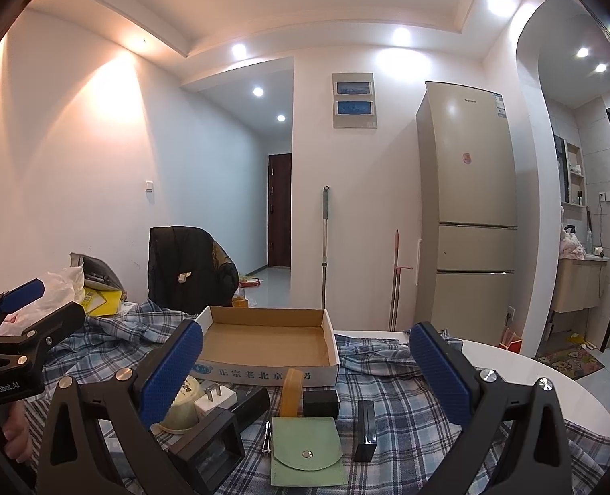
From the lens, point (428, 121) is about 1.16m away.
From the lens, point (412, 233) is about 1.62m away.
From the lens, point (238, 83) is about 2.22m away.
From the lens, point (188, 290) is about 1.43m away.
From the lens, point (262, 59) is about 1.73m away.
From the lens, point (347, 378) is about 0.32m away.
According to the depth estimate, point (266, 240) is 4.66m from the camera.
